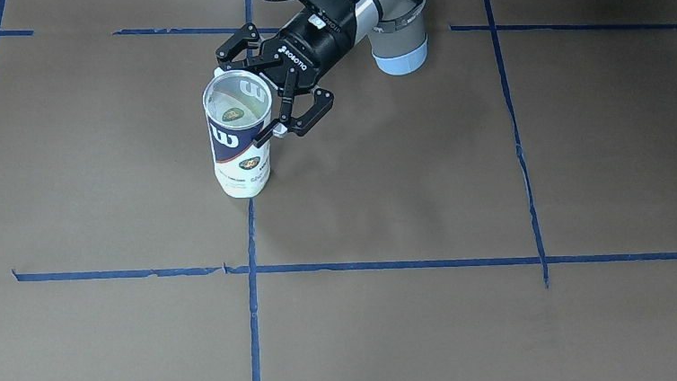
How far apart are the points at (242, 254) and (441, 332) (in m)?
0.282
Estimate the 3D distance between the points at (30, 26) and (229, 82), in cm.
43.9
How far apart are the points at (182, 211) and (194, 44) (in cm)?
28.4
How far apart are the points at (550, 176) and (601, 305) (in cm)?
19.7
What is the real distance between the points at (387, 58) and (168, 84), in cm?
33.5
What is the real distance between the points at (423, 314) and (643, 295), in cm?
30.6
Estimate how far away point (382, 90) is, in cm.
96.0
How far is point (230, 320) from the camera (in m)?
0.806
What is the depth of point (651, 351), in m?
0.811
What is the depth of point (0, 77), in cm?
93.6
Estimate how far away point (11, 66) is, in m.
0.949
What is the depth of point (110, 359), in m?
0.779
